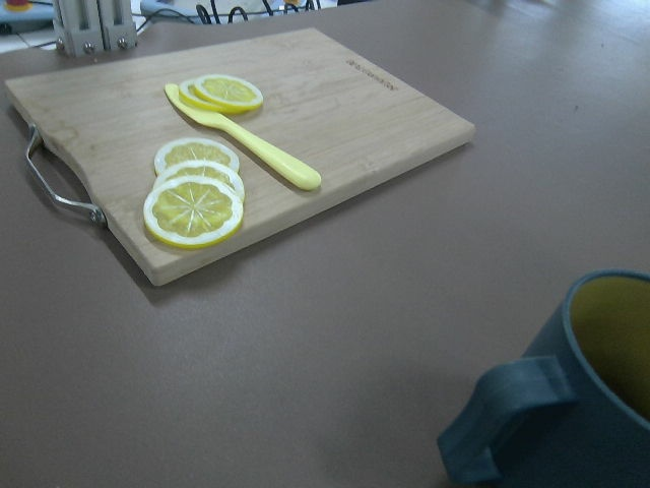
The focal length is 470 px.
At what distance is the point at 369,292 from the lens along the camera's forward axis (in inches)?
11.70

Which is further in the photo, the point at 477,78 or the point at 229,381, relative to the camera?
the point at 477,78

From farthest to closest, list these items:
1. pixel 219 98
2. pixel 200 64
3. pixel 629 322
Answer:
pixel 200 64 → pixel 219 98 → pixel 629 322

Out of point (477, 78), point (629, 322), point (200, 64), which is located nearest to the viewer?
point (629, 322)

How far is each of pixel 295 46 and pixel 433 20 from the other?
0.294m

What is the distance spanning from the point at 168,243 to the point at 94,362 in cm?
7.4

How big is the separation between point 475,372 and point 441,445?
7.1 cm

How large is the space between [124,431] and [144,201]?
0.142 m

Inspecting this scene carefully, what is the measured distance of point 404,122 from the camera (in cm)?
42.8

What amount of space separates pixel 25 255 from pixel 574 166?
461 millimetres

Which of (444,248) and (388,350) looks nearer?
(388,350)

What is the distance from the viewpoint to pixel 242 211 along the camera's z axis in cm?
29.3

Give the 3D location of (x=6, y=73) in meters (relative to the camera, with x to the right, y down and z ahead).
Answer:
(-0.275, -0.149, 0.405)

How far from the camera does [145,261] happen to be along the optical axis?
266 mm

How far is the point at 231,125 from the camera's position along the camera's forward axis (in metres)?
0.361

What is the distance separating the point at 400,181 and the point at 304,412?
0.220 metres

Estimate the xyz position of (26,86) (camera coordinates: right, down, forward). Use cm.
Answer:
(-23.4, -12.5, 36.8)

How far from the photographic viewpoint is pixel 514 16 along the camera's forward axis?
0.780m

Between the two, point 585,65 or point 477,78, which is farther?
point 585,65

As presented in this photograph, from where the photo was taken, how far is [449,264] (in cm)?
32.8

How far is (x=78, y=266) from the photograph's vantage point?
274mm

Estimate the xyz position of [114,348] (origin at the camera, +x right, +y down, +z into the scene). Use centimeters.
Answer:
(-10.8, 5.2, 24.1)

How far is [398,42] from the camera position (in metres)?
0.613
